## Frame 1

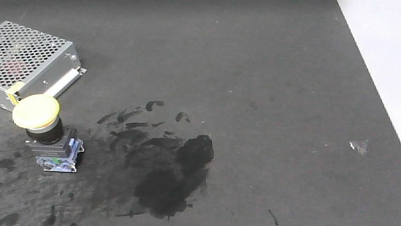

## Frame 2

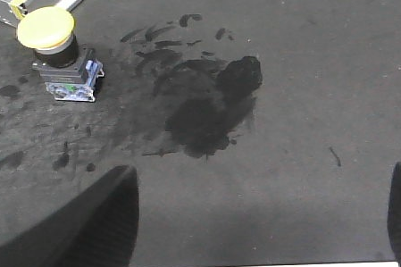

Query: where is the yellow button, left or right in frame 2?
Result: left
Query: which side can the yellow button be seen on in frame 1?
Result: left
